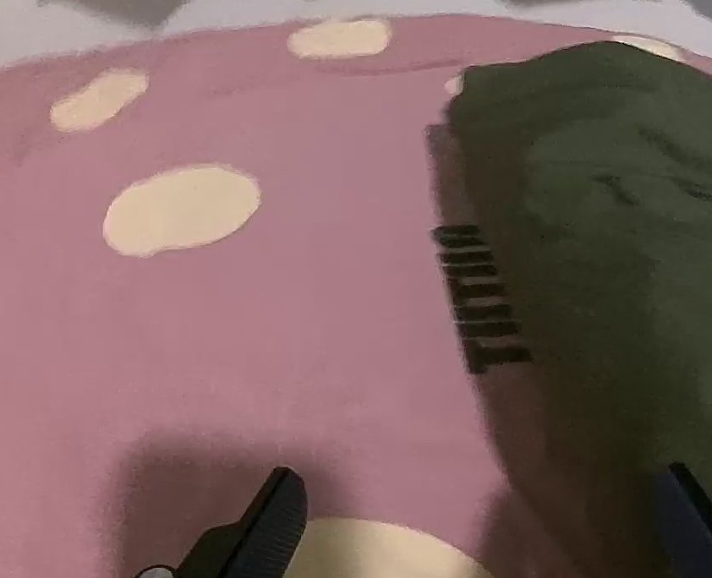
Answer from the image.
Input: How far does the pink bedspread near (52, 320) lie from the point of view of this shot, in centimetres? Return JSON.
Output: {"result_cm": 25.0}
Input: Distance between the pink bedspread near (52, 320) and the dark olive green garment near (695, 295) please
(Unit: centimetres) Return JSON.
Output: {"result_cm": 29.3}
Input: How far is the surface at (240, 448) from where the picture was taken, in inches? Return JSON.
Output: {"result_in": 7.5}
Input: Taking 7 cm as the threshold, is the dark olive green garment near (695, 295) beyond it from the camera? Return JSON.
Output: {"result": true}
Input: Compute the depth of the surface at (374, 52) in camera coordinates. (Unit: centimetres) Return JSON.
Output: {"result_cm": 48.5}
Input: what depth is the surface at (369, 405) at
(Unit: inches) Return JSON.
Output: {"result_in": 7.9}
